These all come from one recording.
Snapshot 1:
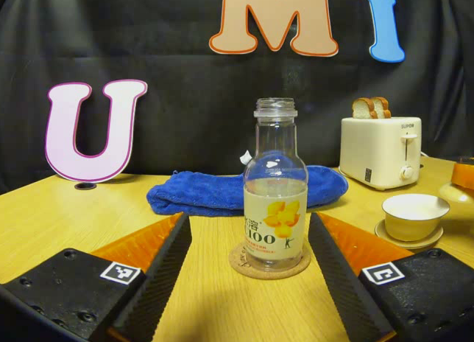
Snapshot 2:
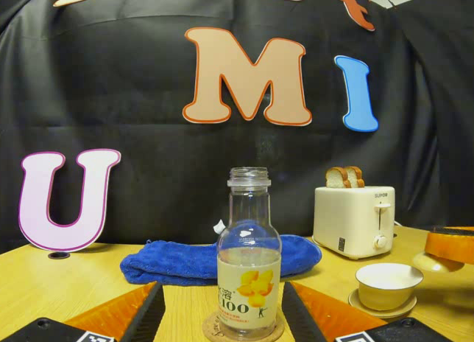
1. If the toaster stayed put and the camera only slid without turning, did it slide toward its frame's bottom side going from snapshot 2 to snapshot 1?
yes
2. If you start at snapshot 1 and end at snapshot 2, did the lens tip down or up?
up
